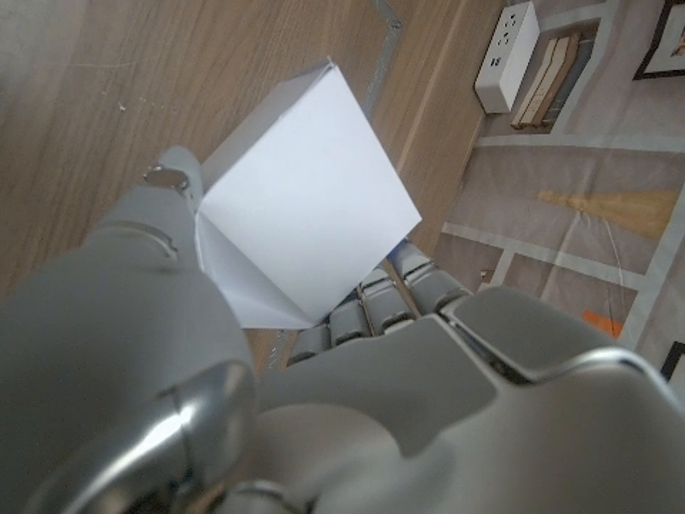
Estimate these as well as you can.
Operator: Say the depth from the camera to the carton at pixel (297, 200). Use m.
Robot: Looks like 0.116 meters.
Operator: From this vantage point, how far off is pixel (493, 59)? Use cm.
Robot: It's roughly 53.1 centimeters from the lens.
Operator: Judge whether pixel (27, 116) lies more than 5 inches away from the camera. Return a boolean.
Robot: true
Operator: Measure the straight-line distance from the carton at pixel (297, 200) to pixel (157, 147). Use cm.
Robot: 21.2 centimeters
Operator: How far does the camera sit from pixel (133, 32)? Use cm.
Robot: 24.0 centimeters.
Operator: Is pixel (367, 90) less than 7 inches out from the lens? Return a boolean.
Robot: false
